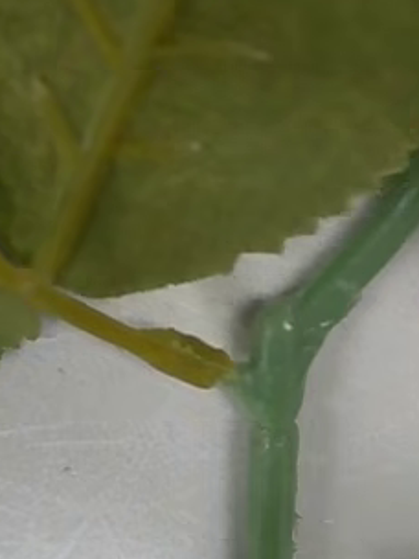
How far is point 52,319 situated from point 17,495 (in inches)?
0.91

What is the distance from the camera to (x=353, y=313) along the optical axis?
71mm

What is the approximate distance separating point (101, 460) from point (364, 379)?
0.098ft

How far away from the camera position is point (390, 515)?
0.264 feet

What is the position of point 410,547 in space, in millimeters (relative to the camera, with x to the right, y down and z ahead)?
(24, 32, 83)

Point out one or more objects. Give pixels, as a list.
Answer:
- thin green stem [271,488]

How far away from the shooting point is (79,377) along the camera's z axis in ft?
0.243

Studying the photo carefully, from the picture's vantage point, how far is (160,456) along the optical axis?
0.079m

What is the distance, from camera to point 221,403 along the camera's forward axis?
76 mm

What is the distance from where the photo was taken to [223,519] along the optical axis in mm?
83

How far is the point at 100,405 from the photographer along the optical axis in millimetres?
76

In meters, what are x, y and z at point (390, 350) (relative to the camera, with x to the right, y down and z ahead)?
(0.018, 0.007, 0.072)

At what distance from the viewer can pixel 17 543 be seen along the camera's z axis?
0.084 m
